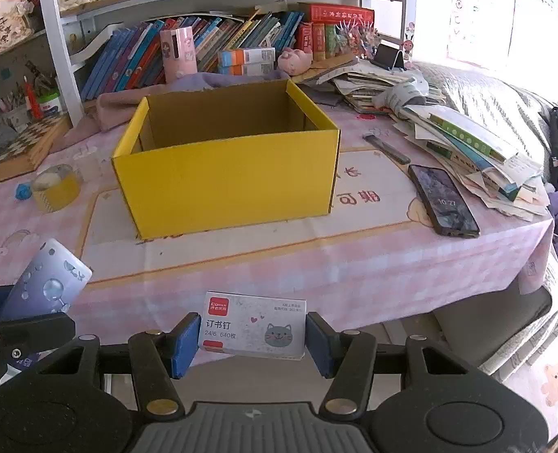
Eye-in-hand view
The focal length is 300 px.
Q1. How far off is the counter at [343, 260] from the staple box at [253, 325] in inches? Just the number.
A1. 8.6

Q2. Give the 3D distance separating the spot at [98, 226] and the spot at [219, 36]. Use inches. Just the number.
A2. 25.0

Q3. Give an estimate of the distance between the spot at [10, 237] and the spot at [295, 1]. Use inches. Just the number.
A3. 40.5

